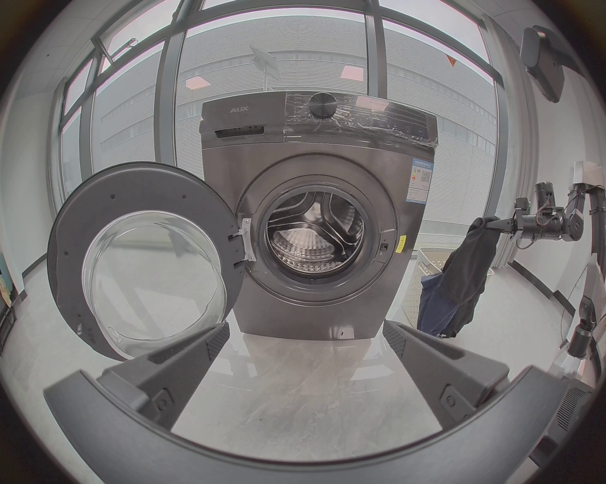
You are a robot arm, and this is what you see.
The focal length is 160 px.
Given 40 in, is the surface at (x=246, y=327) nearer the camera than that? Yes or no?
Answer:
yes
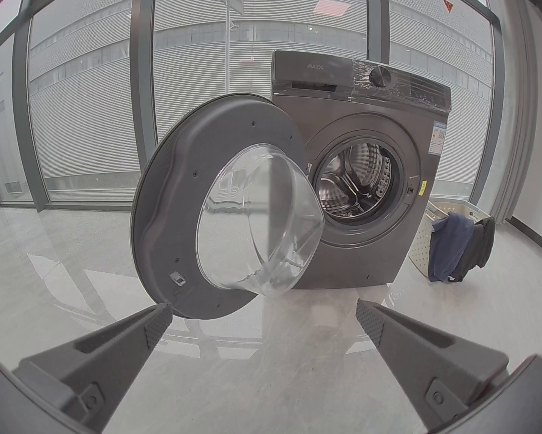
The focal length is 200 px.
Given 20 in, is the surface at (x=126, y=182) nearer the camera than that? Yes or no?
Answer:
no
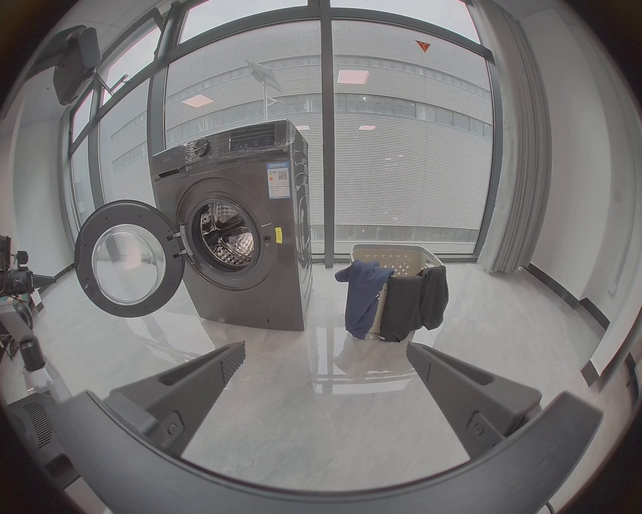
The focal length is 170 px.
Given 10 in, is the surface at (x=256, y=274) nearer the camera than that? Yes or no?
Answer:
no
